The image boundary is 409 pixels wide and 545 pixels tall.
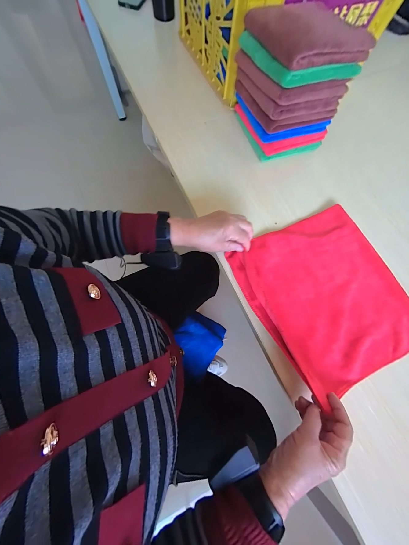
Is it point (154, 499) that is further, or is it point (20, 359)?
point (154, 499)

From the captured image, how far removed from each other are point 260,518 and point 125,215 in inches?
17.31

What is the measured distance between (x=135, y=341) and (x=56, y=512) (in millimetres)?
117

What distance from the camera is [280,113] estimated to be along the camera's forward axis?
40.3 centimetres

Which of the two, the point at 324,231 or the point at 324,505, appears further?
the point at 324,505

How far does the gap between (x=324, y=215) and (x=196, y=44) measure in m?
0.68

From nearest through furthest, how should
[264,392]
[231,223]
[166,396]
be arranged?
[166,396] → [231,223] → [264,392]

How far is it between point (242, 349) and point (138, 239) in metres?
0.95

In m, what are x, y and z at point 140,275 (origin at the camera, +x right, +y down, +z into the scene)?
(-0.171, 0.006, 0.546)

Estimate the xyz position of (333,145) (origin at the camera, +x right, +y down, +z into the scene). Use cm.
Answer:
(34.4, -34.1, 53.9)

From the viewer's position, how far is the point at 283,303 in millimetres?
392

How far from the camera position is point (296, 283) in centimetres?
40.9

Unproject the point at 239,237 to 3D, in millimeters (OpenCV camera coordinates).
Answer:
(61, -62, 358)

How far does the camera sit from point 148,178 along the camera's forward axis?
6.255 feet

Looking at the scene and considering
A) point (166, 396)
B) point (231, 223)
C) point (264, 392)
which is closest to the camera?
point (166, 396)

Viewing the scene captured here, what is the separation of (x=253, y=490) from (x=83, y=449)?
0.740 ft

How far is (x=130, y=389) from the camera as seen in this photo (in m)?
0.19

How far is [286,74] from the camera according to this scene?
0.34m

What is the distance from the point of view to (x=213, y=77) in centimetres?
58.3

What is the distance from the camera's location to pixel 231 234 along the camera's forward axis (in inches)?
13.65

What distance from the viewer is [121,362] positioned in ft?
0.65

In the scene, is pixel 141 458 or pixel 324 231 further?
pixel 324 231

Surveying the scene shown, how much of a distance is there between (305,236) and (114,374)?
0.42 meters
